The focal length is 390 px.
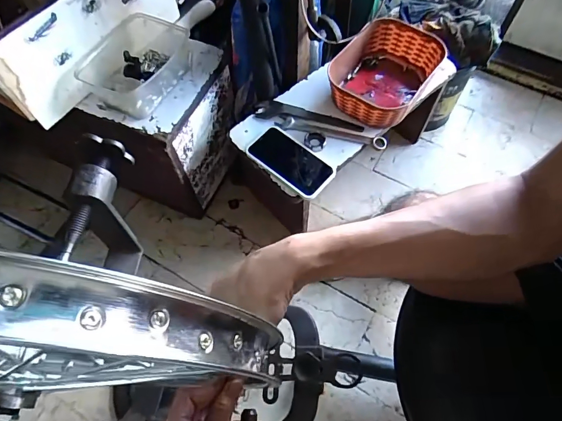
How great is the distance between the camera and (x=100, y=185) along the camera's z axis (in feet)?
1.288

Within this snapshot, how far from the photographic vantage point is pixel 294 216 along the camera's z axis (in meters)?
0.880

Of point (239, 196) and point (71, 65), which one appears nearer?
point (71, 65)

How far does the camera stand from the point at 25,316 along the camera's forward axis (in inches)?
6.87

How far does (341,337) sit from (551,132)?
73.8cm

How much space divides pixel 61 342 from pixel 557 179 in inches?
13.42

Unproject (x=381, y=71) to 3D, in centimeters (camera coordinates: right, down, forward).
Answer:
(20.3, -28.0, 76.7)

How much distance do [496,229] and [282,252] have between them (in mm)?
178

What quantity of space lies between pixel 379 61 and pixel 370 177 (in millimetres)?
271

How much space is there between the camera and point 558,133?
3.119 ft

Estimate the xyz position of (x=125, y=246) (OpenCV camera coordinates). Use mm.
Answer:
(-196, 46, 492)

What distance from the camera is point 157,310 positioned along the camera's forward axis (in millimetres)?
212

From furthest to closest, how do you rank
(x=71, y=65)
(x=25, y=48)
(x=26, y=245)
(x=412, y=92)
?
(x=26, y=245)
(x=412, y=92)
(x=71, y=65)
(x=25, y=48)

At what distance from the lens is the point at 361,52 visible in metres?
0.755

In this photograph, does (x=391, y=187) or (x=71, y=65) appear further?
(x=391, y=187)

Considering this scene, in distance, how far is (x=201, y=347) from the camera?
0.229 metres

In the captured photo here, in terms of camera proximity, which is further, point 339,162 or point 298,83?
point 298,83

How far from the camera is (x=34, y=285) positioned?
18.0 cm

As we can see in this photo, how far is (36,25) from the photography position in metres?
0.545

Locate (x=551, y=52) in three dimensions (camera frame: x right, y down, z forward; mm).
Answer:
(692, -404, 972)

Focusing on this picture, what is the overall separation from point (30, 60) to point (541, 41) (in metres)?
1.122

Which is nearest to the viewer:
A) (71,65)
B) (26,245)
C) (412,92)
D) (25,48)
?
(25,48)

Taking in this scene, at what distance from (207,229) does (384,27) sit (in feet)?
1.835
